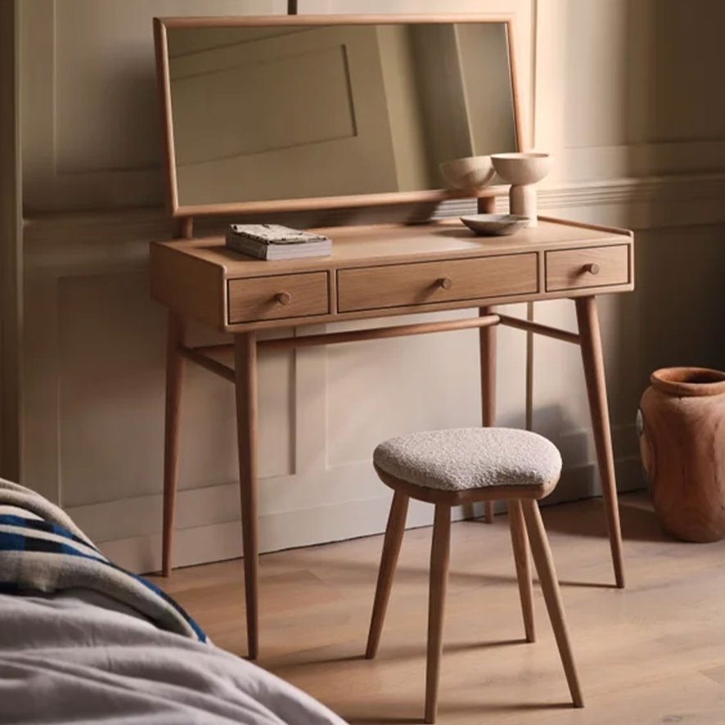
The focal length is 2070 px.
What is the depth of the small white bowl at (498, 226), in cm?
499.4
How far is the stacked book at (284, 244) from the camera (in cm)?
450.1
